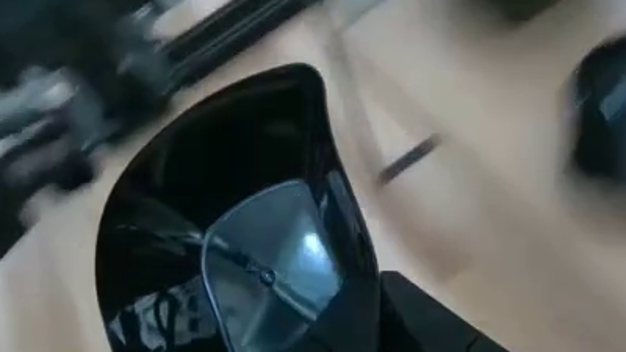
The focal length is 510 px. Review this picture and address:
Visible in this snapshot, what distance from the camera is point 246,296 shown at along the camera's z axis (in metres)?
0.115

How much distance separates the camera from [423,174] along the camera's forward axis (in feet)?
1.396

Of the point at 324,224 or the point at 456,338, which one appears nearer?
the point at 456,338

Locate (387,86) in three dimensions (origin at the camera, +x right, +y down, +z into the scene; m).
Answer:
(0.074, -0.088, 0.506)

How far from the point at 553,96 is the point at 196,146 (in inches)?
15.45

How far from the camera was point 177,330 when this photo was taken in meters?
0.118

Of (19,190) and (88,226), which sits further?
(88,226)

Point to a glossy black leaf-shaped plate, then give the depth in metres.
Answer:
(244,258), 0.117 metres

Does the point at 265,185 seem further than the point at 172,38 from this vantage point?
No

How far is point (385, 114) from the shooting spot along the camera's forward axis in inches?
19.03

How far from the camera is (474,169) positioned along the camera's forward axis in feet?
1.349

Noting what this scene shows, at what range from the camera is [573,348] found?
0.303 meters

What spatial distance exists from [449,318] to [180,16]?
2.105 feet

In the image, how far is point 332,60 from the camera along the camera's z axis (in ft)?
1.826

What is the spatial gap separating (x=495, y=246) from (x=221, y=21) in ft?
1.366

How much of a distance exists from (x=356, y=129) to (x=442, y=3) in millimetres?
190

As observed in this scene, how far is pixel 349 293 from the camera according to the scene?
0.090m

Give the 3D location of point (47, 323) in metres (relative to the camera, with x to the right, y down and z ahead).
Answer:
(-0.239, 0.133, 0.456)
